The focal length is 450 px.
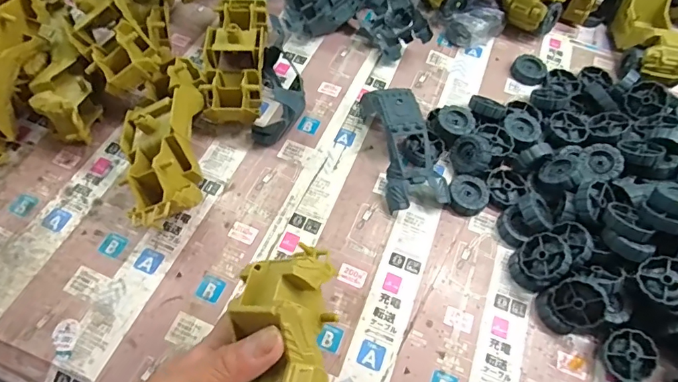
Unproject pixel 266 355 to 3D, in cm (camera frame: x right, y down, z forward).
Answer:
(-3.9, 8.9, 24.5)

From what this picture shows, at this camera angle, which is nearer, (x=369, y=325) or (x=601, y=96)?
(x=369, y=325)

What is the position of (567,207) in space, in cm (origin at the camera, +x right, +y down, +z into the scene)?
(20.1, 1.4, 39.9)

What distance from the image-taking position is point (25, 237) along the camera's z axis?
392 millimetres

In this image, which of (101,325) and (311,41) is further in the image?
(311,41)

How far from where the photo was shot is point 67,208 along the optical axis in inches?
16.04

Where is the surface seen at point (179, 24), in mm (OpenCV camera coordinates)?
(-191, -200, 546)

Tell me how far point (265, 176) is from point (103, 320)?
0.18 meters

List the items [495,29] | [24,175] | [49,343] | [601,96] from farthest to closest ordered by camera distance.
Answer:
[495,29], [601,96], [24,175], [49,343]

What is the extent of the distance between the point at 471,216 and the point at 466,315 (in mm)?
96

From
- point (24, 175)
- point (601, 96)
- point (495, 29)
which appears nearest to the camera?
point (24, 175)

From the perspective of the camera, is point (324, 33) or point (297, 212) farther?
point (324, 33)

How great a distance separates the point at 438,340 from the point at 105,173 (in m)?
0.34

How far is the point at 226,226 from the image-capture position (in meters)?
0.40

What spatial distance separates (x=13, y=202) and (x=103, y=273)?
119mm

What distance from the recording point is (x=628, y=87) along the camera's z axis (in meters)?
0.49

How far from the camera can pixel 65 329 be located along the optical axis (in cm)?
35.3

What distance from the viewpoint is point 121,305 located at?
1.189ft

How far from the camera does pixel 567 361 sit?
1.212 feet

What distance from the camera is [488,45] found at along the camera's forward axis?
0.55 metres

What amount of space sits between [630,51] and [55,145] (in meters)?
0.64

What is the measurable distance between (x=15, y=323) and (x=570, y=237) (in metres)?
0.46

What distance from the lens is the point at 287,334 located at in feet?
0.82
